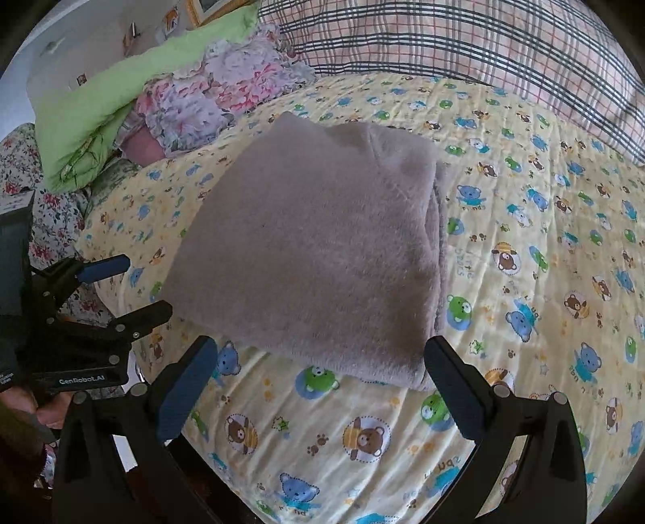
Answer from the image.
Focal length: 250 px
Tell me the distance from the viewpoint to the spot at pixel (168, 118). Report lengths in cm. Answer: About 43.7 cm.
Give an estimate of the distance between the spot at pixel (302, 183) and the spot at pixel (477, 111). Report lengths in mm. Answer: Around 344 mm.
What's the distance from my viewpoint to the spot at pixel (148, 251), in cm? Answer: 28.7 cm.
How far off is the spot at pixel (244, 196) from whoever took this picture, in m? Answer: I'd say 0.199 m.
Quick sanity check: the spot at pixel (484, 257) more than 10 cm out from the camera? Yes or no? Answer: yes
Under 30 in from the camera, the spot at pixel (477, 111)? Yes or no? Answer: yes
